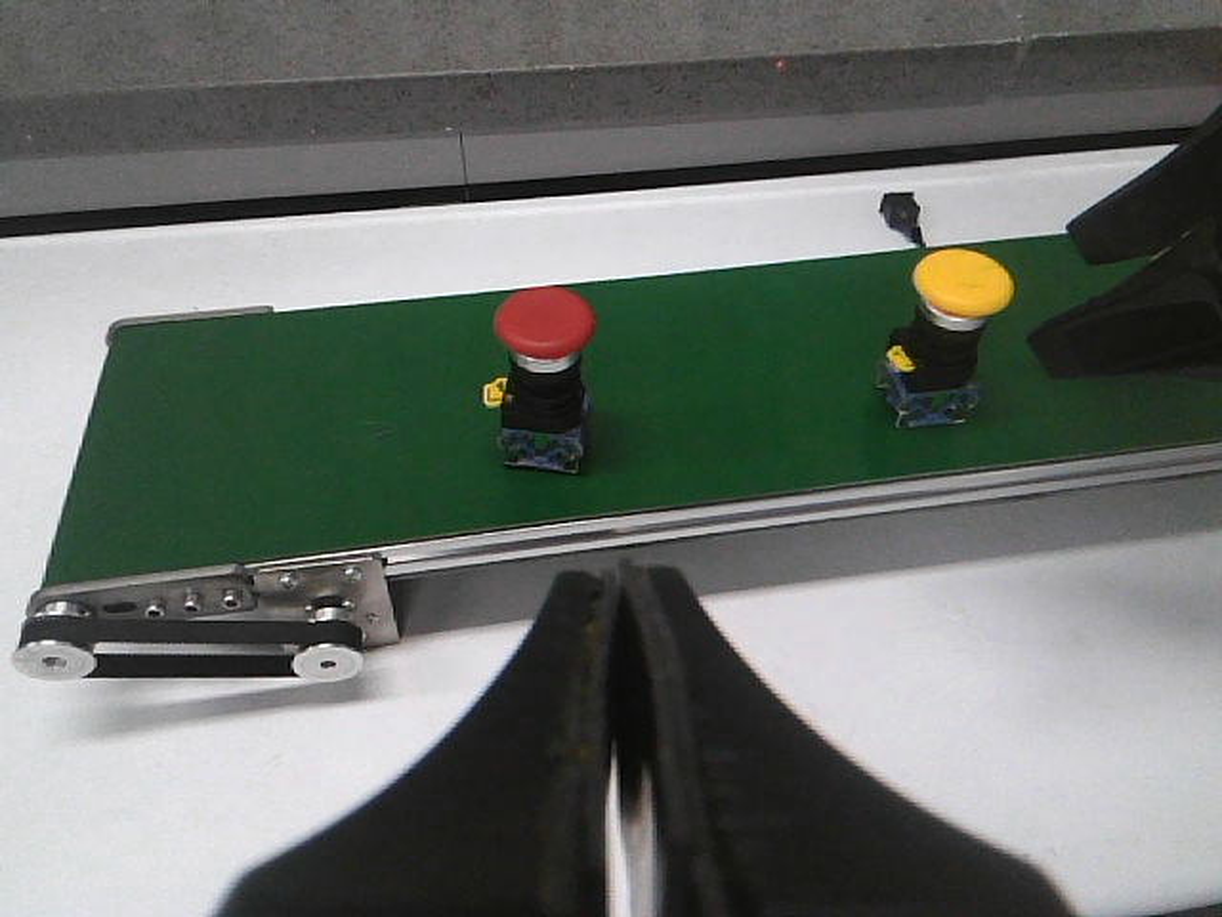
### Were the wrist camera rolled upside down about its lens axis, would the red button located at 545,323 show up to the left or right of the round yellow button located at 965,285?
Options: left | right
right

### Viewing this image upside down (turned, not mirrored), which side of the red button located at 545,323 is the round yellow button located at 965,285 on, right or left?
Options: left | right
left

